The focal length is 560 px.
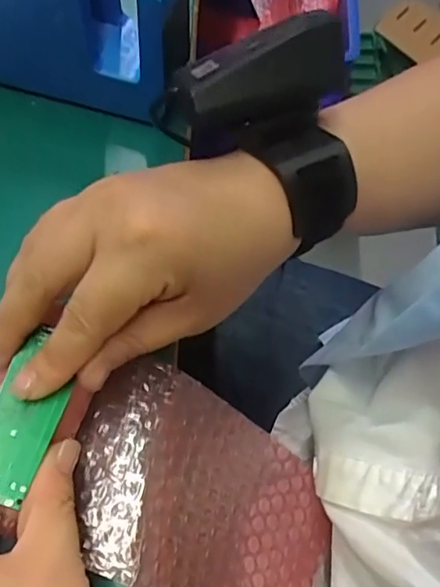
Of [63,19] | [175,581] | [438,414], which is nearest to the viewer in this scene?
[175,581]

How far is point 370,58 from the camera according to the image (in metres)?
1.352

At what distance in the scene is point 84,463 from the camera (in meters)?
0.242

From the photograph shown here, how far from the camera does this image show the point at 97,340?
0.706ft

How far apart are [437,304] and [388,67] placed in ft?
4.067

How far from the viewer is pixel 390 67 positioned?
134.5 centimetres

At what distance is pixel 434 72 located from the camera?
30.5 cm

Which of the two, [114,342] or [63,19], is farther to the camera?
[63,19]

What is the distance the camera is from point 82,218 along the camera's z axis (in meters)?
0.214

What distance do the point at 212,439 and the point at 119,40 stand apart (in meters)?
0.232

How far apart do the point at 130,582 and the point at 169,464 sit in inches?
2.13

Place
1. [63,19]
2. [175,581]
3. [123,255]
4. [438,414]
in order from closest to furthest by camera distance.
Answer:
[123,255] → [175,581] → [438,414] → [63,19]

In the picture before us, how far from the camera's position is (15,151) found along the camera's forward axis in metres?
0.359

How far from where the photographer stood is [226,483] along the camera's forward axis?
0.894ft

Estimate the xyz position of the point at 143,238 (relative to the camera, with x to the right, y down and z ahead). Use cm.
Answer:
(-2.8, -1.9, 20.3)

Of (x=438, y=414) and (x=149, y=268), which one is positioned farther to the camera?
(x=438, y=414)

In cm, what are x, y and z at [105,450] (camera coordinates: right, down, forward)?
(-5.2, 7.1, 24.6)

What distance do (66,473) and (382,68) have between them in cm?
133.5

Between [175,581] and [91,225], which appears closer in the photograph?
[91,225]

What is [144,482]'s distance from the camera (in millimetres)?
241

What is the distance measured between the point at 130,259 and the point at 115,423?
89 millimetres

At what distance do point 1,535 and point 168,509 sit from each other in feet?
0.240

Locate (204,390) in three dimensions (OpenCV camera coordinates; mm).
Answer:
(-8, 49, 276)
